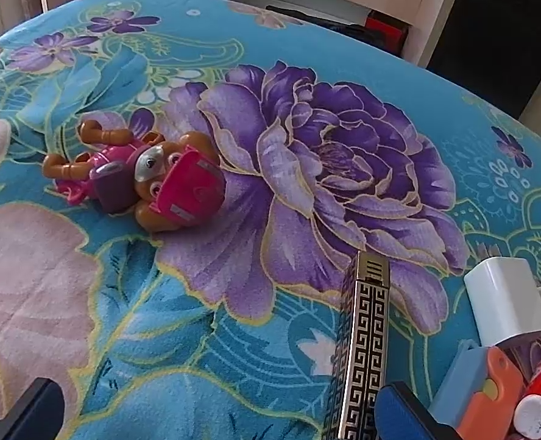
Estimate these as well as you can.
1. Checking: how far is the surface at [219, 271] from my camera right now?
15.8 cm
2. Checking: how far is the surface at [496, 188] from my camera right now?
24.2 cm
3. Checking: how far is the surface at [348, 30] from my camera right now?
88.9 cm
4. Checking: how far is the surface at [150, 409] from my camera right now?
11.4 cm
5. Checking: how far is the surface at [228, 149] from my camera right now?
20.6 cm
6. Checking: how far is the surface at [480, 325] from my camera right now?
16.4 cm
